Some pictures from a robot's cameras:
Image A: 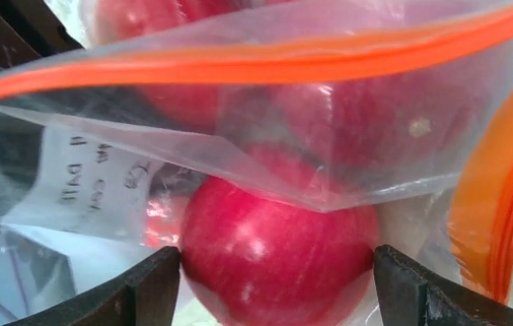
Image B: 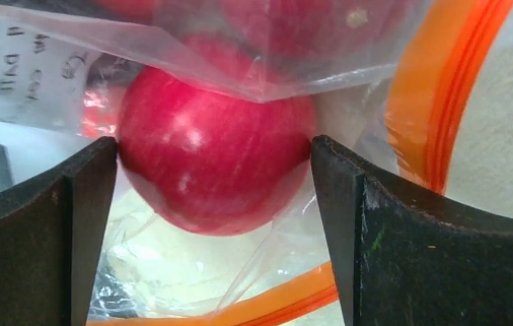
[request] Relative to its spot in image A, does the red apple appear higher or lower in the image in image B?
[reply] higher
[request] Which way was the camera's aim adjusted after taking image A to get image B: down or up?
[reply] down
